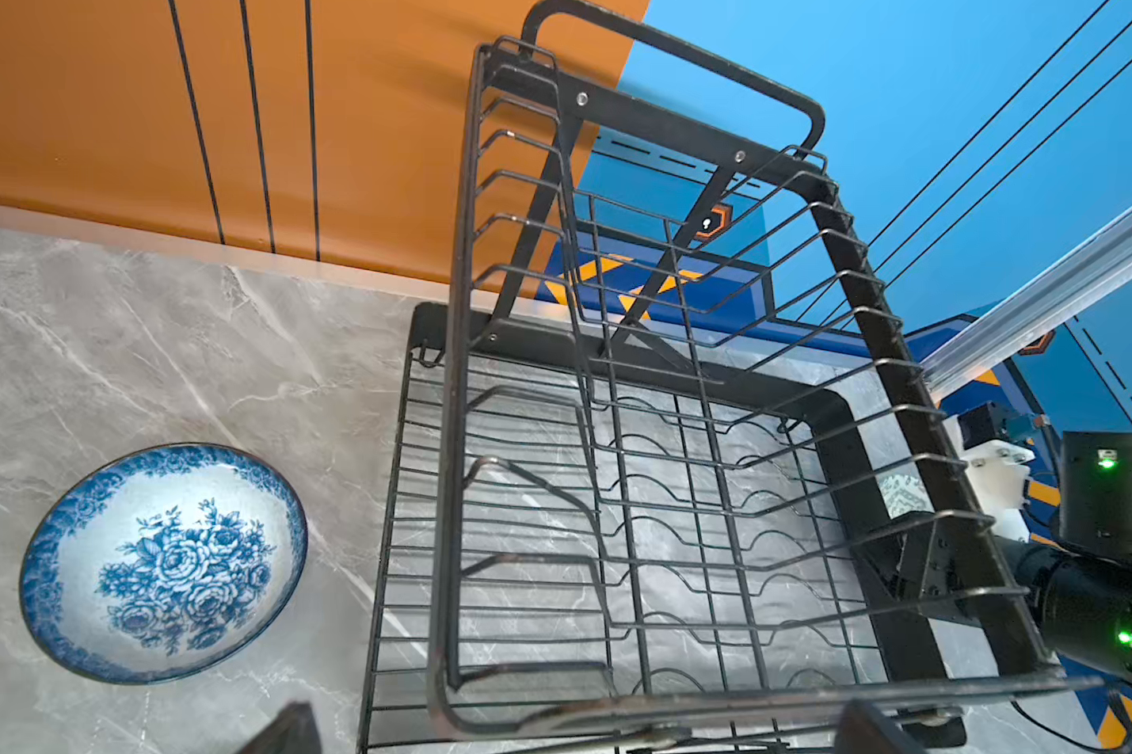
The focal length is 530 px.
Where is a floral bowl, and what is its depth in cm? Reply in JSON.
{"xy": [165, 554], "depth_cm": 30.9}
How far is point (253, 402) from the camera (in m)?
0.378
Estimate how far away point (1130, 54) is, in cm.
41.9
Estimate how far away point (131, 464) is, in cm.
28.7
